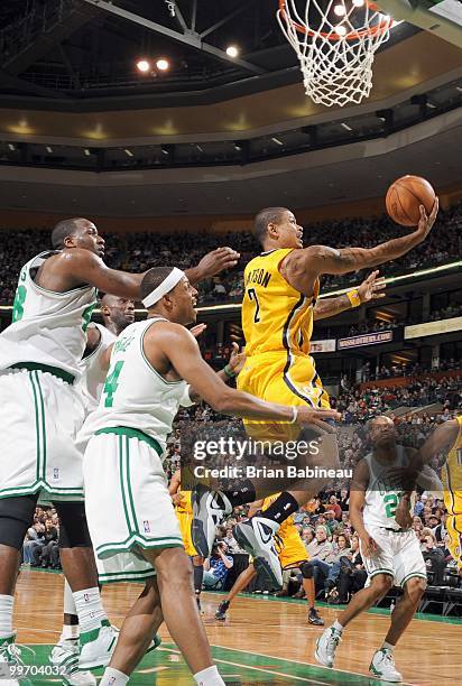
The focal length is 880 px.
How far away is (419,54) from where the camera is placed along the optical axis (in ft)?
74.4

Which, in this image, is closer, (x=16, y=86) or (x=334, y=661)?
(x=334, y=661)

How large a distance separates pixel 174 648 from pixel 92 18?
21.5 m

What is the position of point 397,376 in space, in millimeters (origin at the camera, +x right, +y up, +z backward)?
(5077, -1009, -26734)

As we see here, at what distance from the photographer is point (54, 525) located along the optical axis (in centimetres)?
1828

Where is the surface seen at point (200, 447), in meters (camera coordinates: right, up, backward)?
(-0.63, -2.14, -17.91)

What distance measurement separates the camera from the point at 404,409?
22906 mm

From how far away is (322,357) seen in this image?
29.3 m

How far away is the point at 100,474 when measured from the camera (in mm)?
3777

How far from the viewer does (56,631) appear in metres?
7.57

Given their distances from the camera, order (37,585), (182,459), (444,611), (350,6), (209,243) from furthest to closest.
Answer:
(209,243) > (350,6) > (182,459) > (37,585) > (444,611)

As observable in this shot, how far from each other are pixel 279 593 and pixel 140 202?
1968 cm

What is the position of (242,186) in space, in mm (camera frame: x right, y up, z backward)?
(380, 5054, -28328)

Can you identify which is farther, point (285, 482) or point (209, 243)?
point (209, 243)

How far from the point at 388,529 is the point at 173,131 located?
23.7m

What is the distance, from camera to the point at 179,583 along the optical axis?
359 cm

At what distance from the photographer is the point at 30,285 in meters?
4.68

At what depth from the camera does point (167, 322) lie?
394 cm

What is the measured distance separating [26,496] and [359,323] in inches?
1004

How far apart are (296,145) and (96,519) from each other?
79.1 feet

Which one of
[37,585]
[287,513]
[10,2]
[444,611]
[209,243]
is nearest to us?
[287,513]

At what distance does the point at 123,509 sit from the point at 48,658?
99.9 inches

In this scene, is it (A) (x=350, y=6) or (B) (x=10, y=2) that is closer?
(A) (x=350, y=6)
